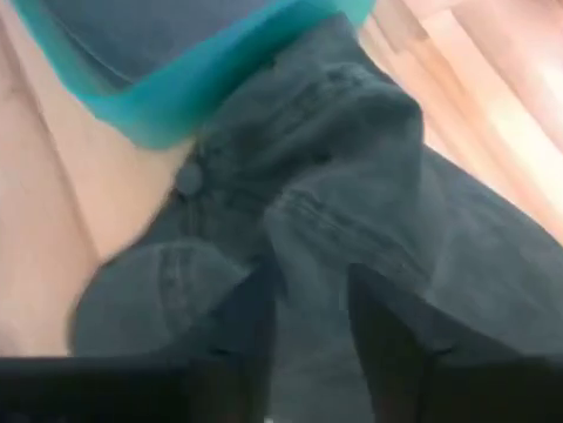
What distance separates the spot at pixel (407, 367) from the camera? A rough figure will do. Say it as you would aloud.
Seven centimetres.

How far would I have to move to get from the spot at pixel (68, 161) to the spot at pixel (43, 221) in a straight line? A rough figure will do. Say it as you would aloud.
Four centimetres.

Could you work out the distance between the spot at pixel (285, 276) and the spot at pixel (485, 165)? A rough figure will do. Say it as you would aloud.
Fourteen centimetres.

How far does the spot at pixel (68, 161) lie from the point of view of this shot? A rough figure will do. Say it as you would aloud.
Twenty-one centimetres.

